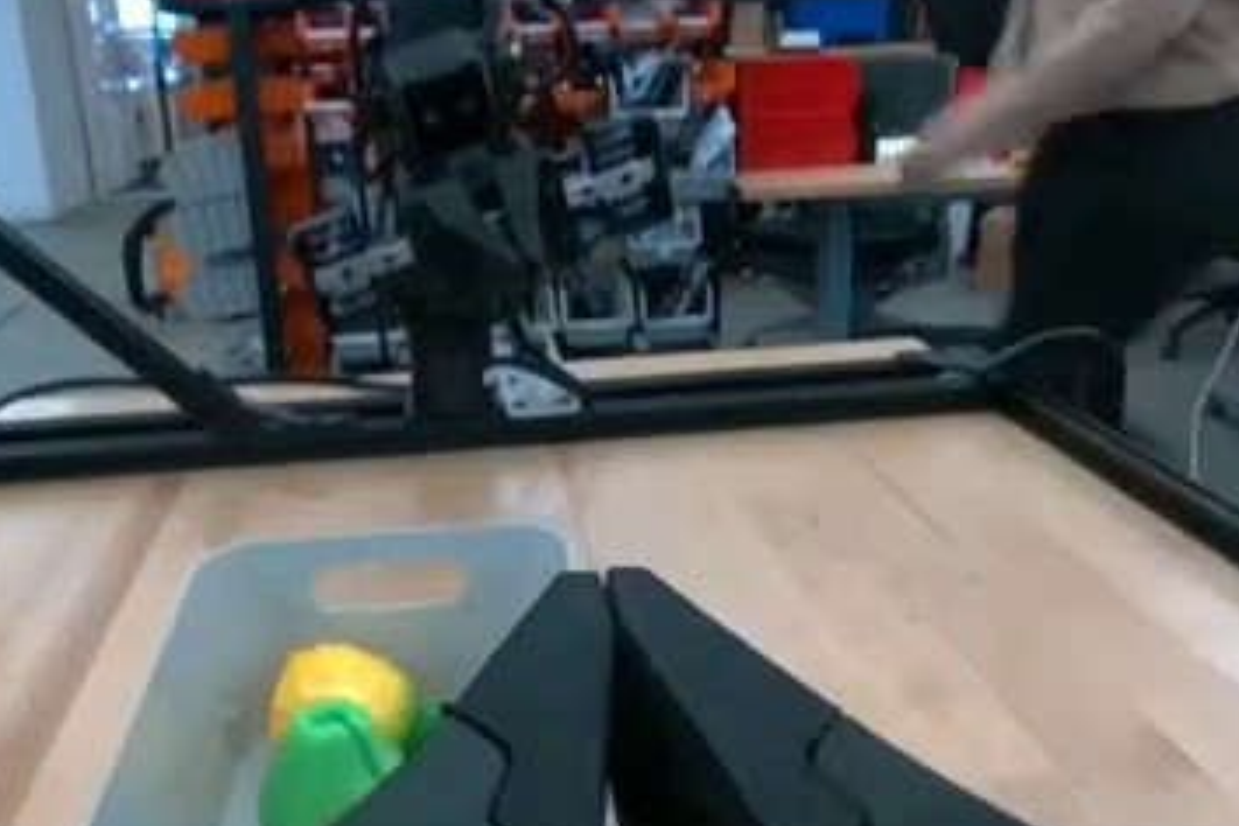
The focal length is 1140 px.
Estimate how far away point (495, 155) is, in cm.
54.2
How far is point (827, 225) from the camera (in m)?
2.425
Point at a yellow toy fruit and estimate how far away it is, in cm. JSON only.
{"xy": [330, 673], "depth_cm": 39.5}
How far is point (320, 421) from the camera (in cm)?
72.7
